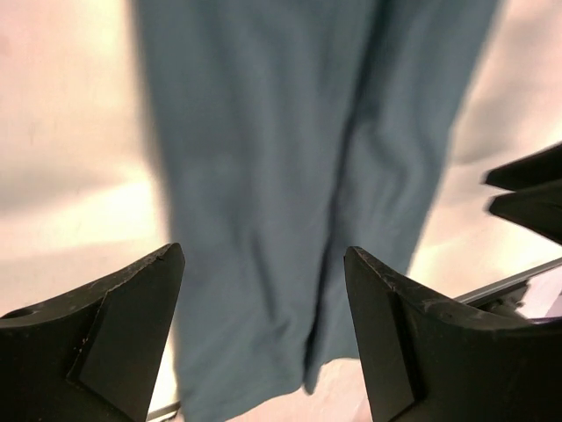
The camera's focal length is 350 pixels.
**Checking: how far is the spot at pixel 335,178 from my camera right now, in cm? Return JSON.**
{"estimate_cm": 24.2}

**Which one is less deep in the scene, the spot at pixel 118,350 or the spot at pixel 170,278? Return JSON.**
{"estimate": "spot at pixel 118,350"}

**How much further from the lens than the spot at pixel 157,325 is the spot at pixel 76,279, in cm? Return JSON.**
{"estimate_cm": 7.1}

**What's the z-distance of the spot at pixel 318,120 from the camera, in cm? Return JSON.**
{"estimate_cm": 21.2}

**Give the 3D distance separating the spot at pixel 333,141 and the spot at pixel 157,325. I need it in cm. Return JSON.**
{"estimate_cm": 15.7}

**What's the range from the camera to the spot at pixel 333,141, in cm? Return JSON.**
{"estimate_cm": 22.5}

